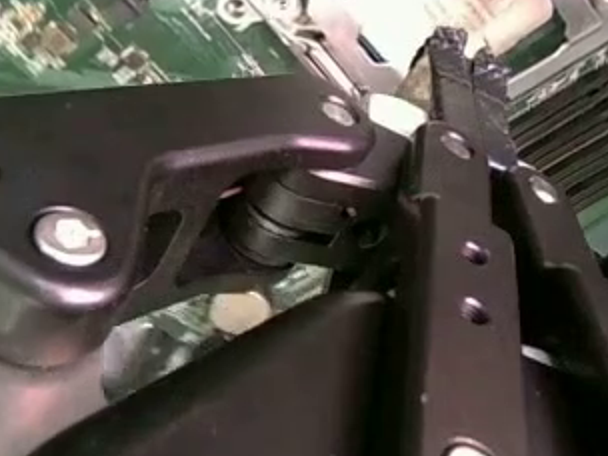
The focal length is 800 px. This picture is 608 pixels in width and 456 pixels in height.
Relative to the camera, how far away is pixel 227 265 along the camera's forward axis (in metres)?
0.108

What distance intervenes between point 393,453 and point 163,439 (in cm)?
1.8

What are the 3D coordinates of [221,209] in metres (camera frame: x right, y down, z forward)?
(-0.011, -0.003, 0.110)

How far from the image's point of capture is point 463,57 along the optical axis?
151mm

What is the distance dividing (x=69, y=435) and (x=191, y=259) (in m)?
0.043

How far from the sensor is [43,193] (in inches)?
3.01

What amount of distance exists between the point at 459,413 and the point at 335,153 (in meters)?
0.046

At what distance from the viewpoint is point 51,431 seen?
0.232 ft

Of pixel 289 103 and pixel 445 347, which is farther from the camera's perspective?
pixel 289 103

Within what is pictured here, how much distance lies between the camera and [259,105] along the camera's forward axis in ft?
0.341

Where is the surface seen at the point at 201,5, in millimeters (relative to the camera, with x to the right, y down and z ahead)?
(-27, -58, 207)

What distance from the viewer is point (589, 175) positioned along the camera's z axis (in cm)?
22.7

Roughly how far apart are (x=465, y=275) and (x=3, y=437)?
47 mm

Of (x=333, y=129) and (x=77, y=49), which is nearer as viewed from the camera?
(x=333, y=129)

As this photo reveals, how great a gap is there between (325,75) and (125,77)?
0.183 ft

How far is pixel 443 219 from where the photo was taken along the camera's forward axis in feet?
0.310

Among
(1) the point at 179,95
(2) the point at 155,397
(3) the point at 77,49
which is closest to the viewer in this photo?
(2) the point at 155,397

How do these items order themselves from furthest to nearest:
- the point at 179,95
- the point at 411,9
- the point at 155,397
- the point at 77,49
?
the point at 77,49 > the point at 411,9 > the point at 179,95 > the point at 155,397

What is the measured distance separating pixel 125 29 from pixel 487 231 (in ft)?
0.476

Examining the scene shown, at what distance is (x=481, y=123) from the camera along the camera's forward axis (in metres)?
0.131

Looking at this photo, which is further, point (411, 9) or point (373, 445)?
point (411, 9)

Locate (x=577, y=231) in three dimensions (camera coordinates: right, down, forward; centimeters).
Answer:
(4.0, 0.1, 11.3)

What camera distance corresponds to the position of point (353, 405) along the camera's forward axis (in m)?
0.075
